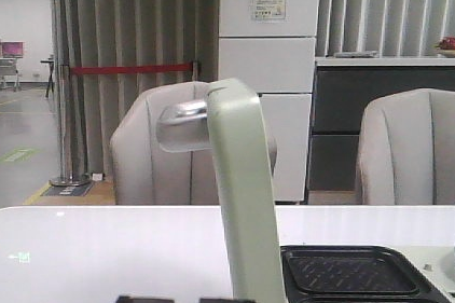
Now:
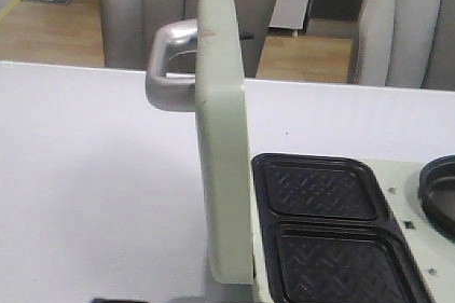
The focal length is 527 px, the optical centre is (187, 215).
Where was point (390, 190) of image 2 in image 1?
[426, 267]
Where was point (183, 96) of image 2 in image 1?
[196, 133]
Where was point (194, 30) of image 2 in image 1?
[203, 104]
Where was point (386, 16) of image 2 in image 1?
[383, 159]
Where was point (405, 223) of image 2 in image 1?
[451, 294]
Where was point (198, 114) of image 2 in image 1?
[212, 130]
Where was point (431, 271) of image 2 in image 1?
out of view
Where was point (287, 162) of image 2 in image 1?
[309, 252]
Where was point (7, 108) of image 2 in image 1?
[20, 239]
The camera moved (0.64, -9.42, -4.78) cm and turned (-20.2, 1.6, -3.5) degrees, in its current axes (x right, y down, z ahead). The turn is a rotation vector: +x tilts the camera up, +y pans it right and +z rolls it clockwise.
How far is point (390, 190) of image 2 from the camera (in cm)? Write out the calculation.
Match in image 1: (426, 267)
Lens distortion: small
With the camera's turn undone = (426, 267) rotated by (20.2, -1.6, 3.5) degrees = (416, 93)
Shift in y = 93 − 190 = -97 px
Pixels from centre = 93 − 215 = -122 px
Depth = (focal length × move down − pixels from centre × move ahead) / shift = (527 × (-9.42) − (-122) × (-4.78)) / (-97) = (-4964.34 − 583.16) / (-97) = -5547.5 / (-97) = 57.2 cm
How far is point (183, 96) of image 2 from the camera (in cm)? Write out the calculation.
Match in image 1: (196, 133)
Lens distortion: small
With the camera's turn undone = (196, 133) rotated by (20.2, -1.6, 3.5) degrees = (193, -77)
Shift in y = -77 − 96 = -173 px
Pixels from centre = -77 − 215 = -292 px
Depth = (focal length × move down − pixels from centre × move ahead) / shift = (527 × (-9.42) − (-292) × (-4.78)) / (-173) = (-4964.34 − 1395.76) / (-173) = -6360.1 / (-173) = 36.8 cm
